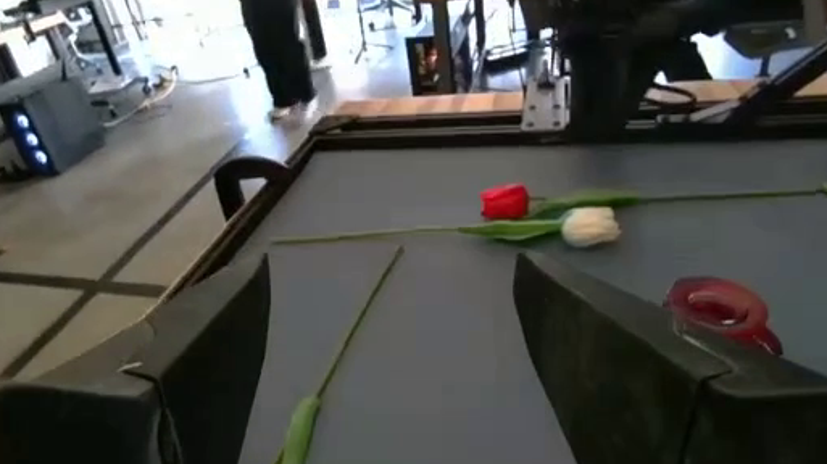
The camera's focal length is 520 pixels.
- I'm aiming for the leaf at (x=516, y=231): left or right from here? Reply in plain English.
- Horizontally, the leaf at (x=516, y=231) is offset from the gripper to the right.
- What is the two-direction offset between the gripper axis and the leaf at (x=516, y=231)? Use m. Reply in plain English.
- In the tool frame, pointing the fingers straight at the leaf at (x=516, y=231) calls for a shift of 0.148 meters to the right and 0.147 meters down.
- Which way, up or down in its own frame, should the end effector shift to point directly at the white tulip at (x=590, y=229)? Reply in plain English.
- In the gripper's frame, pointing straight at the white tulip at (x=590, y=229) requires the gripper to move down.
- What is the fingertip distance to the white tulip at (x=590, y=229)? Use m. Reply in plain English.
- The gap between the jaw tips and the white tulip at (x=590, y=229) is about 0.391 meters.
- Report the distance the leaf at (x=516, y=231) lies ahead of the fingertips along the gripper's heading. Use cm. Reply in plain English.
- The remaining forward travel before the fingers are even with the leaf at (x=516, y=231) is 34.2 centimeters.
